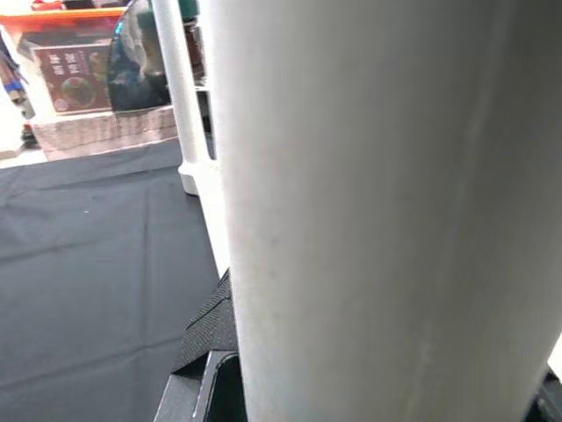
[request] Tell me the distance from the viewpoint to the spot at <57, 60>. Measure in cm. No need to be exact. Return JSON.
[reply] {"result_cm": 95}
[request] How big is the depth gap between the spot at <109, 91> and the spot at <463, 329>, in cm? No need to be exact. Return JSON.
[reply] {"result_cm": 94}
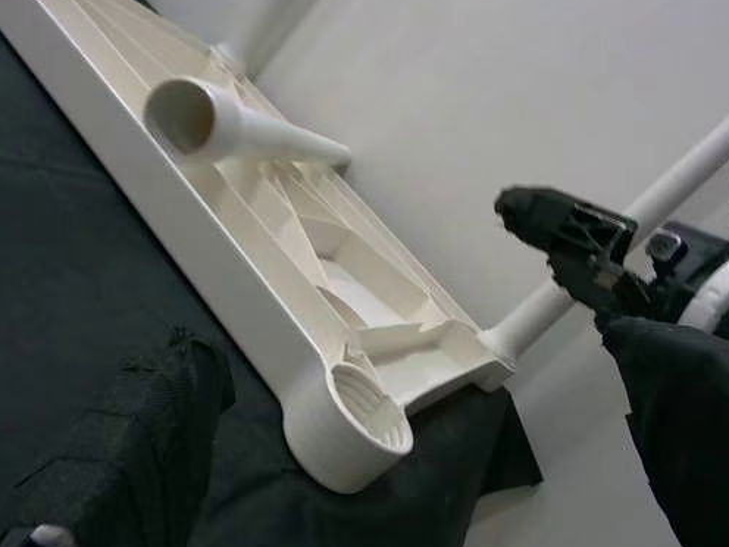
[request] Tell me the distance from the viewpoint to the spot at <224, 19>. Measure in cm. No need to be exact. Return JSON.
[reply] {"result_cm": 74}
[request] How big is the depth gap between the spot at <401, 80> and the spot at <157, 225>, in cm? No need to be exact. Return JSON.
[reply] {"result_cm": 34}
